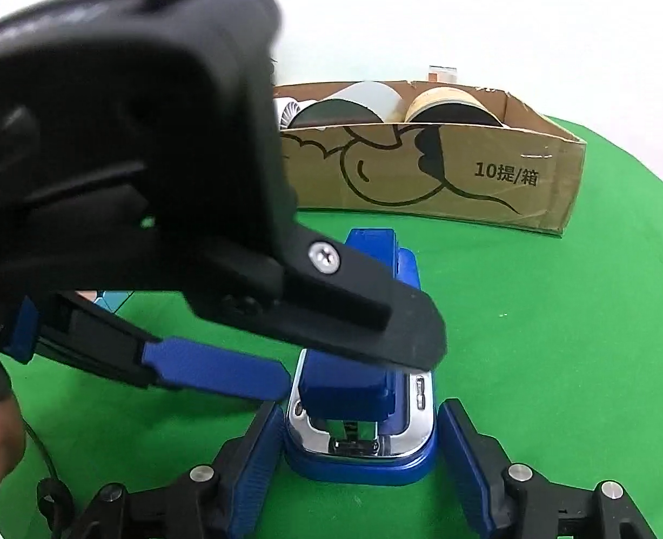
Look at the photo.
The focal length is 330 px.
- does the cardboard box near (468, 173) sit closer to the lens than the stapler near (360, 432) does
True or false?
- False.
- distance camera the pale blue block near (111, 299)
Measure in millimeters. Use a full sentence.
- The range from the camera to the pale blue block near (111, 299) is 216 millimeters.
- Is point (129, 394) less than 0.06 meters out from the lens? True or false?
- False.
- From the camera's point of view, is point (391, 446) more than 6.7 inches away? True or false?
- False.
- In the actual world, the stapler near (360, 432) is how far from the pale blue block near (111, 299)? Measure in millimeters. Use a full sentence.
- A string stretched from the stapler near (360, 432) to the pale blue block near (111, 299) would measure 214 millimeters.
